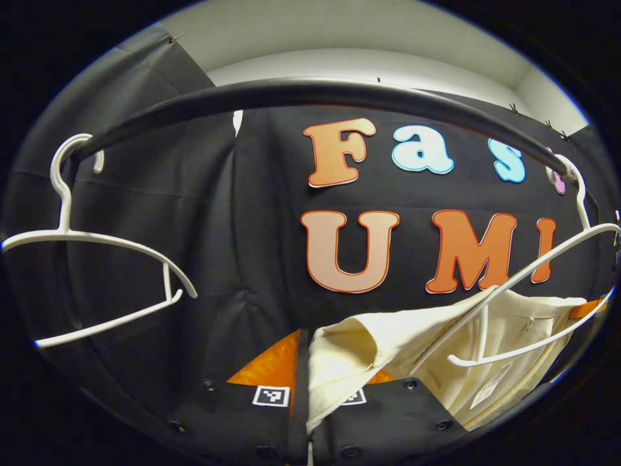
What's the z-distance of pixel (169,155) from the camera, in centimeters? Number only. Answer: 49.2
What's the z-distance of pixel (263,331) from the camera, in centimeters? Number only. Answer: 71.9
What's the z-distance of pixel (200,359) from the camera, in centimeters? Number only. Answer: 50.6
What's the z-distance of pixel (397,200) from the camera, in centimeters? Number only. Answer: 59.7
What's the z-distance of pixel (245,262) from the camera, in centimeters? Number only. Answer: 73.6
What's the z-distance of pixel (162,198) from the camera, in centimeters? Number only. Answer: 46.9
